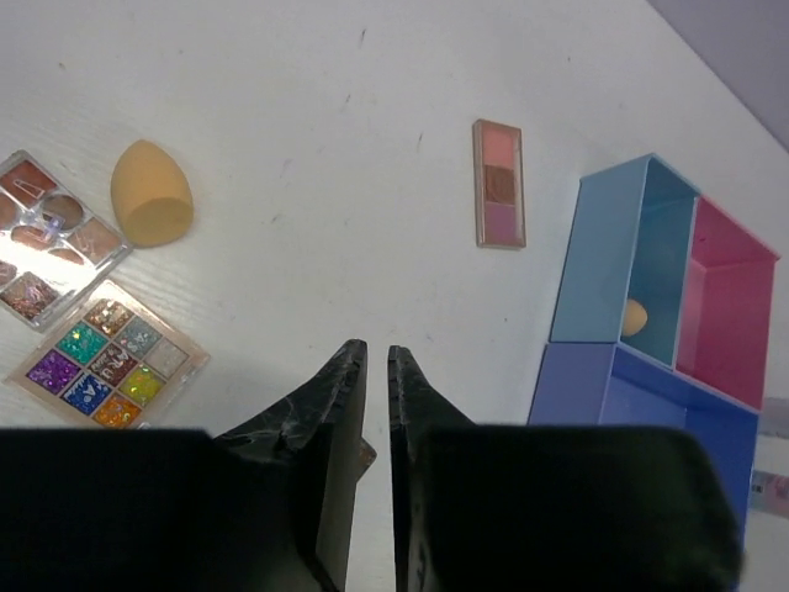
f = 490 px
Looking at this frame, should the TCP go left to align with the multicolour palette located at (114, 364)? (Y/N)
Y
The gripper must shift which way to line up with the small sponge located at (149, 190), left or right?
left
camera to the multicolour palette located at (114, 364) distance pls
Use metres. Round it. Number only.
0.26
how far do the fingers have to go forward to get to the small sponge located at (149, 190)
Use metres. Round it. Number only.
0.12
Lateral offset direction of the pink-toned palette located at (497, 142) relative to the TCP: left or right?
right
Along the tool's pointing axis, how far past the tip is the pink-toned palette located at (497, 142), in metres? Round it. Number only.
0.28
